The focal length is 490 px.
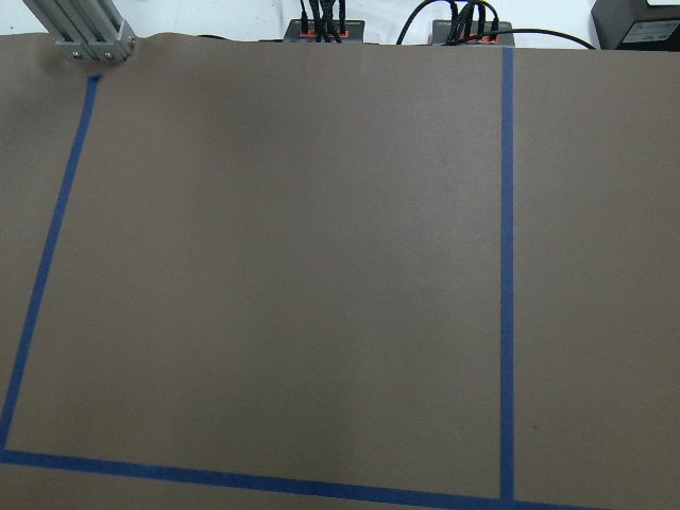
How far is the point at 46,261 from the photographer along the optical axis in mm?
433

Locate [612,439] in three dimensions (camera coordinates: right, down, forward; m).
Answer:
(0.203, 0.139, 0.364)

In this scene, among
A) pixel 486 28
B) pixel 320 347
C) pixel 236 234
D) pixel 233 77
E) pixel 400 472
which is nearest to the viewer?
pixel 400 472

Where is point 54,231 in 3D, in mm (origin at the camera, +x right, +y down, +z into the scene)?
(-258, -20, 442)

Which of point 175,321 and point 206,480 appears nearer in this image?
point 206,480

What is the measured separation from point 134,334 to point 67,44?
0.951 feet

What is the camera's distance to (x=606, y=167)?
0.429 m

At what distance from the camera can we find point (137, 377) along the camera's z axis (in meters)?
0.398

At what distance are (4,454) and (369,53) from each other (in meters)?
0.470

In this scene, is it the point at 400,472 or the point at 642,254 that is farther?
the point at 642,254

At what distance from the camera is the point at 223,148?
457mm

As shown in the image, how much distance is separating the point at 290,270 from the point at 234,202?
0.083m

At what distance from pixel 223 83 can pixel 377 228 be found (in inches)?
8.38

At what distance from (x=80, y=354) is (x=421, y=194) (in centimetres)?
31.9

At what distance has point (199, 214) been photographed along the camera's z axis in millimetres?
439

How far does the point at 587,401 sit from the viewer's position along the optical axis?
14.69 inches

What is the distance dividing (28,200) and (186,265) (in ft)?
0.554

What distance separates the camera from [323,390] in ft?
1.269

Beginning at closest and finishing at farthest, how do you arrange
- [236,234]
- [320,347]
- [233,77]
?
[320,347] → [236,234] → [233,77]

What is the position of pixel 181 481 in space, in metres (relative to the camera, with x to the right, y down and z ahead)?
(-0.121, 0.174, 0.372)

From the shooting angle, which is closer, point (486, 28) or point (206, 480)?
point (206, 480)

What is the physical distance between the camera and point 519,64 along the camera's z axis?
46.6 cm

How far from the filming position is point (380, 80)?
470mm
